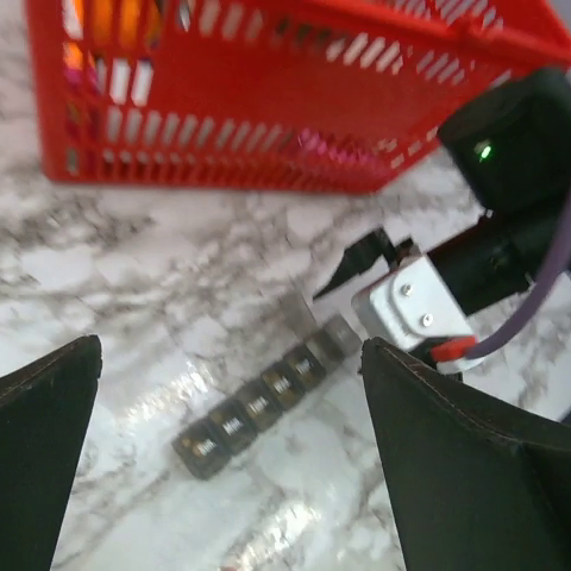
the red basket @ (324, 95) offset from the gripper tips along pointing direction: 11 inches
the red basket @ (324, 95) left/right of gripper: right
